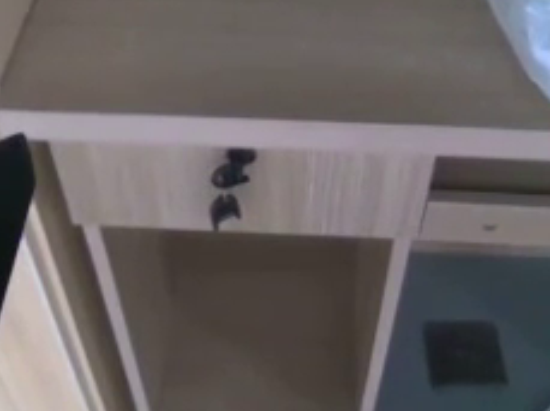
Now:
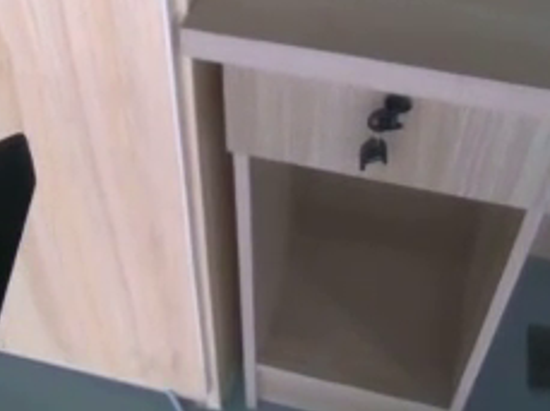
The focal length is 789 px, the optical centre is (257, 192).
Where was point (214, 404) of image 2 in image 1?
out of view
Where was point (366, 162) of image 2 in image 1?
[218, 219]
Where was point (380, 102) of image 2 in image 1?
[222, 157]
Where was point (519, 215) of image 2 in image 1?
[387, 243]
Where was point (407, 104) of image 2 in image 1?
[250, 155]
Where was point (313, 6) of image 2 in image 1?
[136, 63]
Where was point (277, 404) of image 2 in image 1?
out of view
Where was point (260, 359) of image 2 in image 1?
out of view
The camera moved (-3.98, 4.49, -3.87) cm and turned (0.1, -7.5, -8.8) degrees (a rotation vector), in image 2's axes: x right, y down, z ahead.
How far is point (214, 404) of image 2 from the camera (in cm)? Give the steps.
Same point in image 1: out of view, so can't triangulate
Estimated depth: about 102.6 cm
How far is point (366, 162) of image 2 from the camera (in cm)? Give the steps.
Same point in image 1: (218, 219)
Lens distortion: small
Without the rotation = (218, 219) rotated by (-0.1, 7.5, 8.8) degrees = (317, 222)
Disparity in y = 222 - 162 = 60 px
Pixels from centre = 222 - 192 = 30 px
Depth = (focal length * move down - pixels from centre * move ahead) / disparity = (789 * 4.49 - 30 * (-3.87)) / 60 = (3542.61 - (-116.1)) / 60 = 3658.71 / 60 = 61.0 cm
